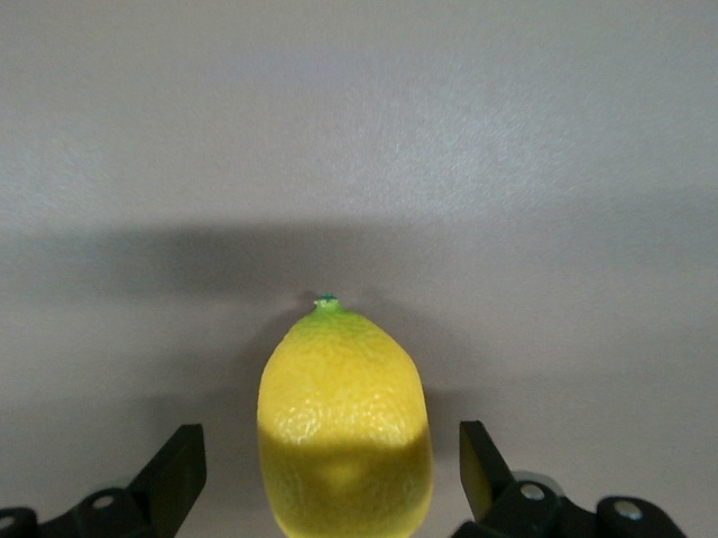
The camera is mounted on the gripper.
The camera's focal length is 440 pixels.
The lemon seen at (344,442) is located 3.9 centimeters from the end effector's fingertips.
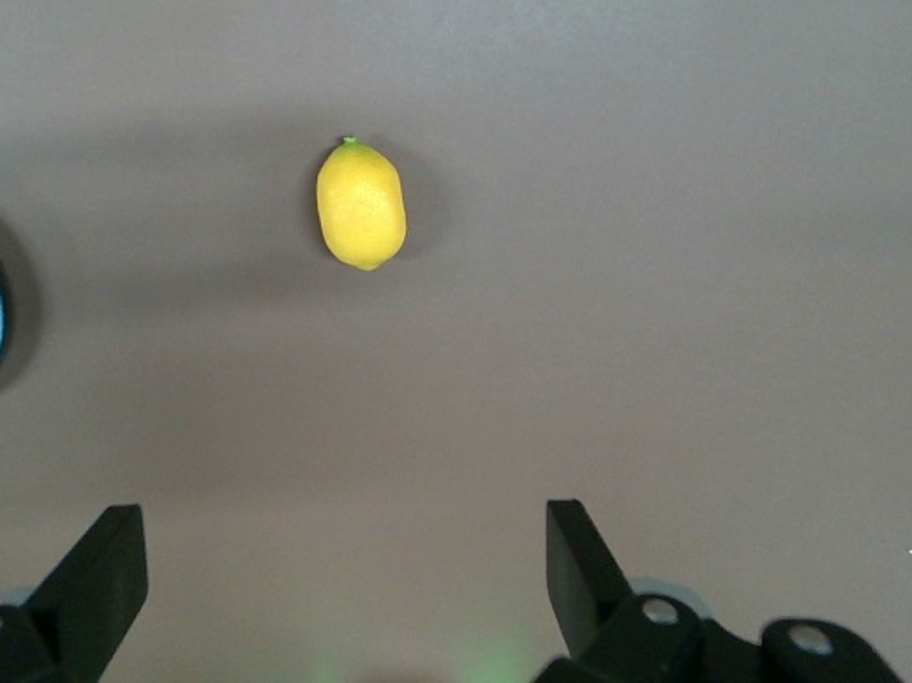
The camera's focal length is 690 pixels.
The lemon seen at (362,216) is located 30.7 centimeters from the end effector's fingertips.
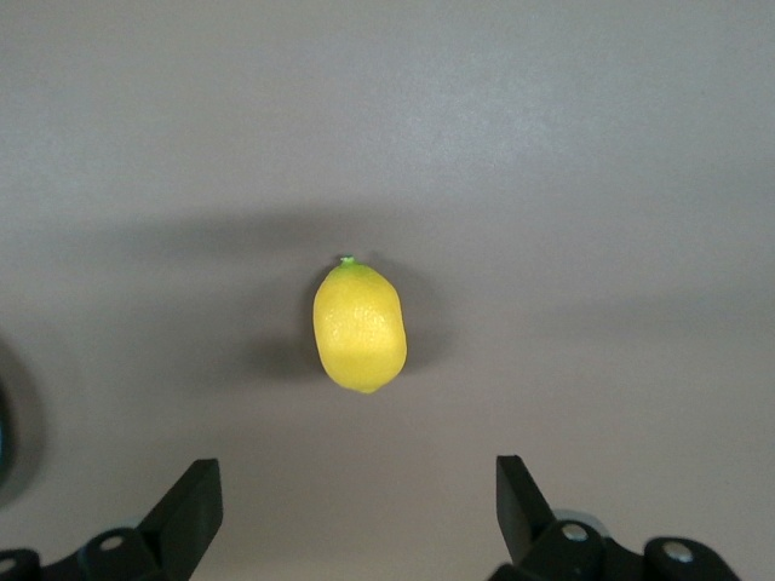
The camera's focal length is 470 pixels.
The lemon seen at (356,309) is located 13.8 centimeters from the end effector's fingertips.
